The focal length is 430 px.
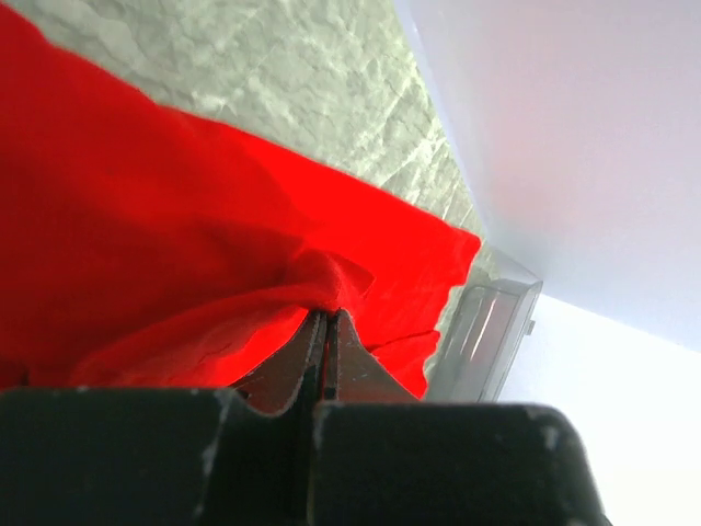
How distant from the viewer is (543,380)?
0.936 metres

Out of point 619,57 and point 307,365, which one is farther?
point 619,57

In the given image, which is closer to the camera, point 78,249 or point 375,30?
point 78,249

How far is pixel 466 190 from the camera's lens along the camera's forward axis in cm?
51.5

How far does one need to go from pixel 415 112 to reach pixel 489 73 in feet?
0.202

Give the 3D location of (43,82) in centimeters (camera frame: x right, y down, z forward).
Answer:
(-8.5, -5.1, 11.8)

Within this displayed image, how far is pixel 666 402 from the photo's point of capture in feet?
2.734

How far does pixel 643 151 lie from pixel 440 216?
0.678 ft

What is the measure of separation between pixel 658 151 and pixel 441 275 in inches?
10.70

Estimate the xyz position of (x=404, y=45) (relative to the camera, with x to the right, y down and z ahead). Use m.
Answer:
(0.038, -0.148, 0.287)

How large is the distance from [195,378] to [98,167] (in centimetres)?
10.5

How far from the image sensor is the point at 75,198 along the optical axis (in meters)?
0.136

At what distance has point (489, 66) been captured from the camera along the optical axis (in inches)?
11.23

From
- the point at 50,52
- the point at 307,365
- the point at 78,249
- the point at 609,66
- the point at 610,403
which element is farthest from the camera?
the point at 610,403

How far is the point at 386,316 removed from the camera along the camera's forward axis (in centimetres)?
43.6

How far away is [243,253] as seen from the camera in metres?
0.202

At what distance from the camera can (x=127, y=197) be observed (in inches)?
5.94
